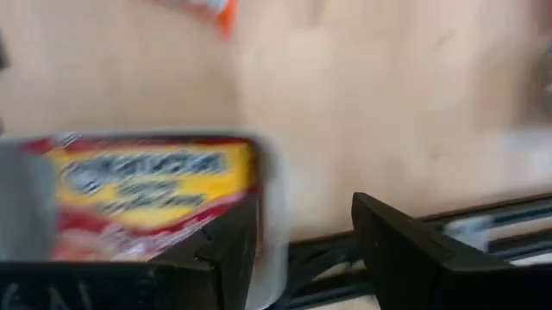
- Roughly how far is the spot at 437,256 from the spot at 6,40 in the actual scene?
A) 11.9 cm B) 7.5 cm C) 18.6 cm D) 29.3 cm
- D
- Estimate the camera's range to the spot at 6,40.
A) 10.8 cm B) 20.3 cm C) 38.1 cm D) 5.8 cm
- B
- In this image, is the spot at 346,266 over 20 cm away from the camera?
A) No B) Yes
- B
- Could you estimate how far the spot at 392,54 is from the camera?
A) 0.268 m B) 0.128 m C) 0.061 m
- A
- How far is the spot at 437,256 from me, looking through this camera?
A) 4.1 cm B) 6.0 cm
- B
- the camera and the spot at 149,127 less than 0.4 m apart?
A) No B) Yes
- B
